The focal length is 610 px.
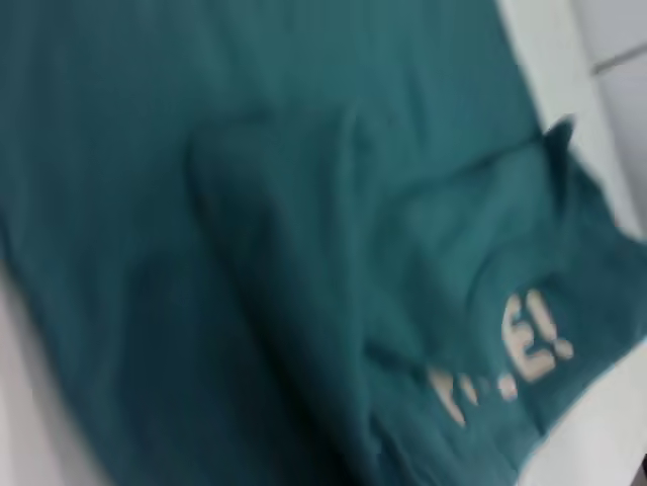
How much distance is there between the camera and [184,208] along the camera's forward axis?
24.1 centimetres

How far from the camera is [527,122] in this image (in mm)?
559

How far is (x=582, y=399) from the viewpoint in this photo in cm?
49.1

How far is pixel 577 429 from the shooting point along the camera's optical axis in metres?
0.468

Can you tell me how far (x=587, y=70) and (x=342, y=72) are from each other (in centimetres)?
55.5

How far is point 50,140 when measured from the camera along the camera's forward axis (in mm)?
206

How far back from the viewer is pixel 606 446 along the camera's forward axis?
0.502 metres

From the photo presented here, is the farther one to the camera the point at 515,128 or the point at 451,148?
the point at 515,128

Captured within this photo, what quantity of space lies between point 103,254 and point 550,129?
1.607 ft

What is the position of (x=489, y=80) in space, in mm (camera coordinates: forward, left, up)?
(515, -143, 138)

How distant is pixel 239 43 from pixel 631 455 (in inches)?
19.18

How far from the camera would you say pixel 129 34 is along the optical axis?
238 mm

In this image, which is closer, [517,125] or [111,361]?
[111,361]

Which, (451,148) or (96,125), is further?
(451,148)

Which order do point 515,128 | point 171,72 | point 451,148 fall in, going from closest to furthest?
point 171,72
point 451,148
point 515,128

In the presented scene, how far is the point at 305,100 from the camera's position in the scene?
31.5cm

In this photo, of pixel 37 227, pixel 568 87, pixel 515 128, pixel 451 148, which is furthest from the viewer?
pixel 568 87

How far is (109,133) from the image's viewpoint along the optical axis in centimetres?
22.2

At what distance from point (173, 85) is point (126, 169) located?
0.045 m

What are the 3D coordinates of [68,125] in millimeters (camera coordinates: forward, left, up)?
(211, 84, 42)

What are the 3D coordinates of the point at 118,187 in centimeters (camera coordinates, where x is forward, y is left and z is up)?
(22.2, 7.1, 2.1)

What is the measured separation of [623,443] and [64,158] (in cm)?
51.5
